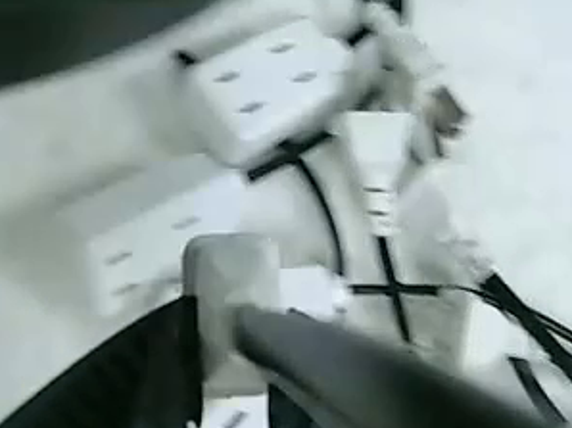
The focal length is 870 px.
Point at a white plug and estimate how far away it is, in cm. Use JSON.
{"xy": [273, 87], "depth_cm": 27.1}
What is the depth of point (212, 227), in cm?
25.3
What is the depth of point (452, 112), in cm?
28.7
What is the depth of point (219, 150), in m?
0.26
